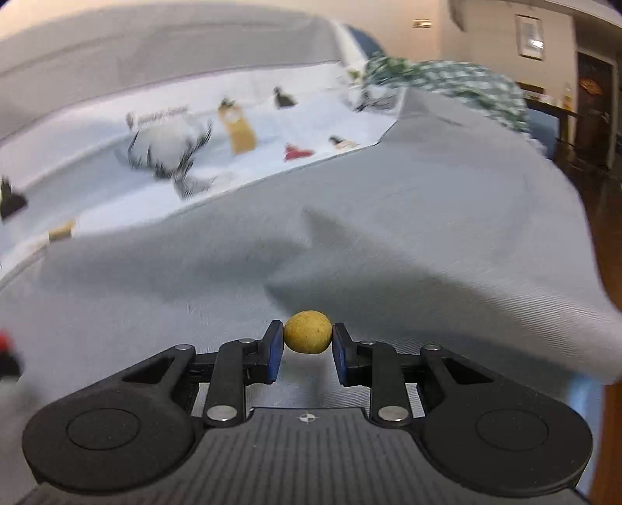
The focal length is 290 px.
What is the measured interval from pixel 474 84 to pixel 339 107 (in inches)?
16.84

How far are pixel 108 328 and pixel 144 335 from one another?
41 mm

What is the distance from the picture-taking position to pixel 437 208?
36.1 centimetres

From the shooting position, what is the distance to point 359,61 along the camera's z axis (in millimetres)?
800

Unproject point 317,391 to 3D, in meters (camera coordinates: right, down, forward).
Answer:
(0.005, 0.077, 0.159)

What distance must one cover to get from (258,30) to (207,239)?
63.8 cm

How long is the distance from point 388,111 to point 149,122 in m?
0.600

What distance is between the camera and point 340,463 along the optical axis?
4.3cm

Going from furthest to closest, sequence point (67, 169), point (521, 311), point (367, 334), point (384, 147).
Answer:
point (384, 147), point (67, 169), point (367, 334), point (521, 311)

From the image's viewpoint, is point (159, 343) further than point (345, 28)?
No

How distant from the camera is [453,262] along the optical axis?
0.151 meters

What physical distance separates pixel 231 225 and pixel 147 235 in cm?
8.7

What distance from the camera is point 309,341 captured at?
13.1 centimetres

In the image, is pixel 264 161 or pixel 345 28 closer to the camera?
pixel 264 161

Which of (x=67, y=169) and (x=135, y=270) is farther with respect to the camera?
(x=67, y=169)

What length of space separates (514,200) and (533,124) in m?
0.677

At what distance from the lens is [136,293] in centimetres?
23.2

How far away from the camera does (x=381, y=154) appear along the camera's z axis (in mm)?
586

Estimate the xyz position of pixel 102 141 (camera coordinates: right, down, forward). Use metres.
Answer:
(-0.334, -0.192, 0.354)

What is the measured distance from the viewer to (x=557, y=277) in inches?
8.76

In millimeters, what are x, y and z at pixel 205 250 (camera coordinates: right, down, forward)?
(-86, -9, 232)

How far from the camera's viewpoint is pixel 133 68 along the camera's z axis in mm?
367

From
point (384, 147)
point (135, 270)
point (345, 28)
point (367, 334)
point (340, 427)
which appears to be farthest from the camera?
point (345, 28)
